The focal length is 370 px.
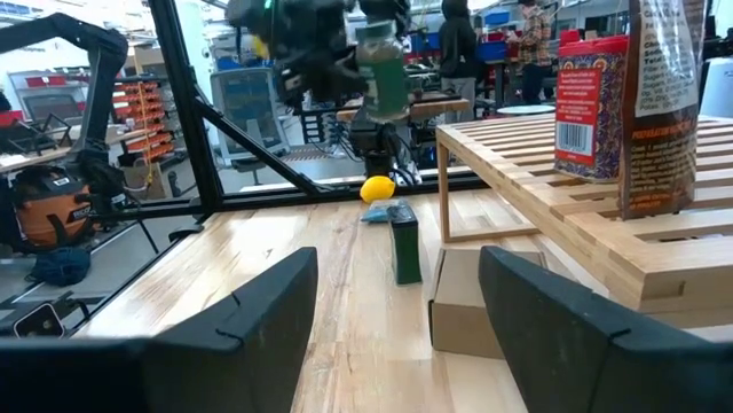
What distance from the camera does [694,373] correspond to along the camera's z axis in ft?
0.148

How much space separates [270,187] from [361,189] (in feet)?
0.775

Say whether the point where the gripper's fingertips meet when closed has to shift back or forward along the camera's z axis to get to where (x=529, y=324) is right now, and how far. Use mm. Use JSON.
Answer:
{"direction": "back", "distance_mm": 29}

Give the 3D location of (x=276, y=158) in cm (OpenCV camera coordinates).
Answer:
(-18.9, -10.4, 77.9)

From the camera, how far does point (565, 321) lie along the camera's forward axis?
69mm

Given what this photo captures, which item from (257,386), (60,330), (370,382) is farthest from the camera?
(60,330)

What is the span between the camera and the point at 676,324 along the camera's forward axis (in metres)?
0.138

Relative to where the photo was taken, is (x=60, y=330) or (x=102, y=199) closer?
(x=60, y=330)

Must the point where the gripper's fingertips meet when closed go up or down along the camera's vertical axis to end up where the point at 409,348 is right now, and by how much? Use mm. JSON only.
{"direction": "down", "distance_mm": 113}

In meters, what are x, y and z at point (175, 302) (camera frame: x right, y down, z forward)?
(-0.243, 0.119, 0.470)

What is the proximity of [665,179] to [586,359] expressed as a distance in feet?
0.489

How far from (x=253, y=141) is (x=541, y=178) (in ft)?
2.115

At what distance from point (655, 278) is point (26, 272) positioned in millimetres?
3365

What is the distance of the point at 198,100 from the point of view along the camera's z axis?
75.3 cm

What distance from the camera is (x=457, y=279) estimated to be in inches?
13.92

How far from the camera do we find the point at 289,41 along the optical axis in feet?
1.413

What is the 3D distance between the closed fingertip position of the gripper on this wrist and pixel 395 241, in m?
0.323

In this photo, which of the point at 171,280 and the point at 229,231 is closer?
the point at 171,280

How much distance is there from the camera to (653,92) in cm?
15.9

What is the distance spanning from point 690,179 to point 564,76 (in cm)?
9.3

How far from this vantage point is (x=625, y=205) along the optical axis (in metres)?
0.174

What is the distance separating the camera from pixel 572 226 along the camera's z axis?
17.8 centimetres

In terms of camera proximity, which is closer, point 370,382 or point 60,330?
point 370,382

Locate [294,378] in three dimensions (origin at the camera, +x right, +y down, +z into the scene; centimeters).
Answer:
(-1.7, 3.9, 8.5)

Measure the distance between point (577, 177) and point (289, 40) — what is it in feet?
1.134

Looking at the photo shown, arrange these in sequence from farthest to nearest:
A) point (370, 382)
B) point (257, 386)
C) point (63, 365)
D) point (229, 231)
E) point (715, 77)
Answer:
point (715, 77), point (229, 231), point (370, 382), point (257, 386), point (63, 365)

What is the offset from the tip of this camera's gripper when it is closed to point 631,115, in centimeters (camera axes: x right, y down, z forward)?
(10.6, -5.9, 5.3)
